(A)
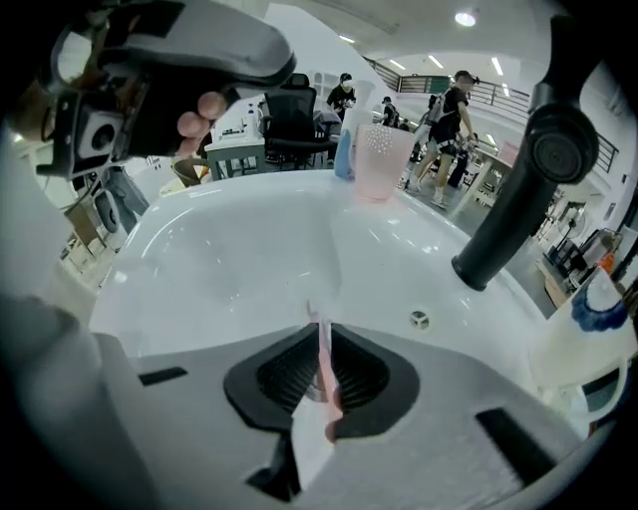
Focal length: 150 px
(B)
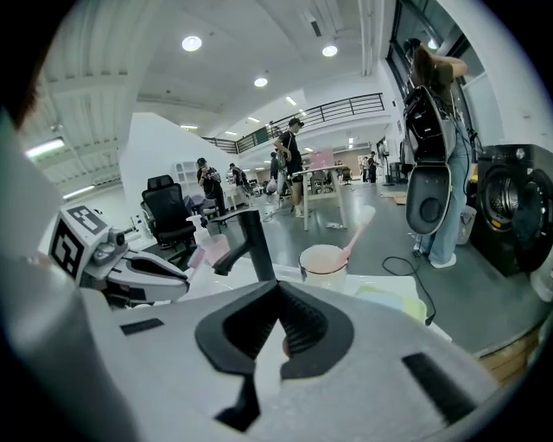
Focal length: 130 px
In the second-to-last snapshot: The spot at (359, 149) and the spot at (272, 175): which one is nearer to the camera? spot at (359, 149)
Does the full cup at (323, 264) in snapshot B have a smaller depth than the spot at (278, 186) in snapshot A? Yes
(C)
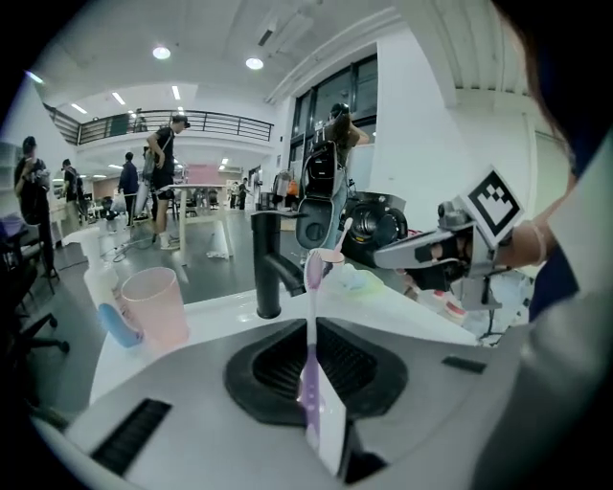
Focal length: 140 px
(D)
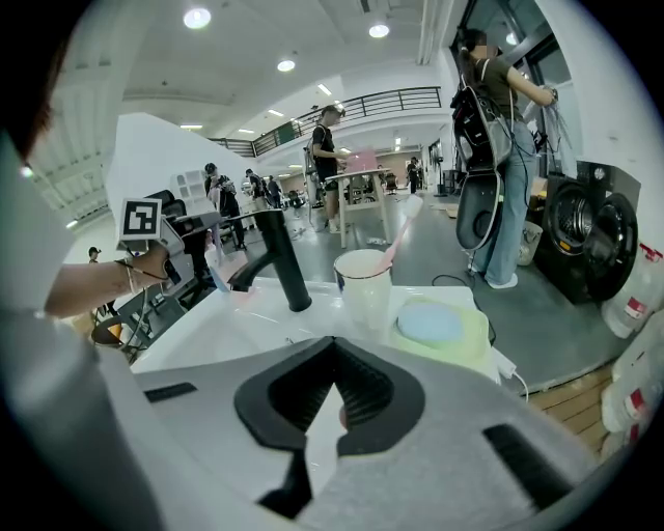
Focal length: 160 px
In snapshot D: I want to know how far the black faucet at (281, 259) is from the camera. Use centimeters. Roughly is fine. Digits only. 23
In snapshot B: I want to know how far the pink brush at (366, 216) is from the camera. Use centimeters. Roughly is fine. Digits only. 15
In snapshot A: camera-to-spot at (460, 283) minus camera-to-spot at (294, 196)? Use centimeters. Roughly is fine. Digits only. -9
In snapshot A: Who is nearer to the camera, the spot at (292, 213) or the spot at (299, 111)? spot at (292, 213)
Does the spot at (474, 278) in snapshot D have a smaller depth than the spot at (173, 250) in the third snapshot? Yes
